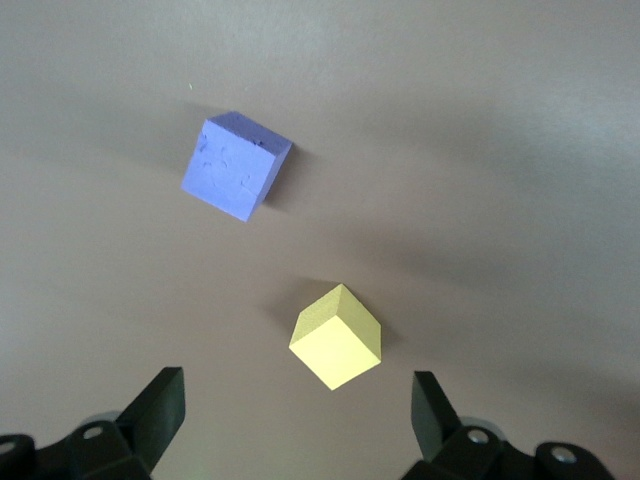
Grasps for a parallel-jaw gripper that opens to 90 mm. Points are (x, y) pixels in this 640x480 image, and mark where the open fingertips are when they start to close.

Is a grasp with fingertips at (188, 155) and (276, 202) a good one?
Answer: Yes

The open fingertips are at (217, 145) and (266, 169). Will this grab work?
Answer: No

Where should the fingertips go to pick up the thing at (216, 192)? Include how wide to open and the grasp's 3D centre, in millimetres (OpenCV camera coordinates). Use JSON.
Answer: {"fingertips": [[212, 113], [264, 211]], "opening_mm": 90, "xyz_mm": [-70, -67, 324]}

